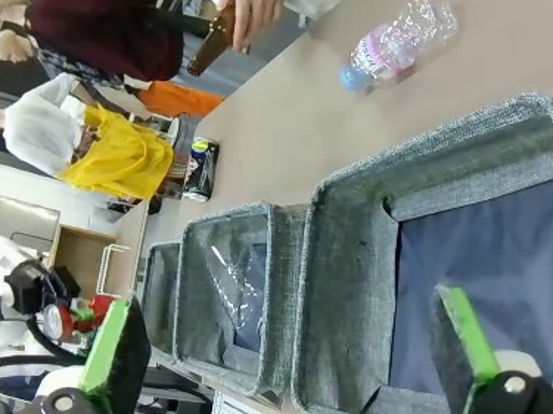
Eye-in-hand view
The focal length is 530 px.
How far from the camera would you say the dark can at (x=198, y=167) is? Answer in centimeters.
111.7

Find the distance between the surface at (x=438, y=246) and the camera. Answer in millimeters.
463

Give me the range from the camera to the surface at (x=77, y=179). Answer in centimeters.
266.3

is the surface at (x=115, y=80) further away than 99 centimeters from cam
Yes

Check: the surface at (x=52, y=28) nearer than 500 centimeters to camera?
Yes

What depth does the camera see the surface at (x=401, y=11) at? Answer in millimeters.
604

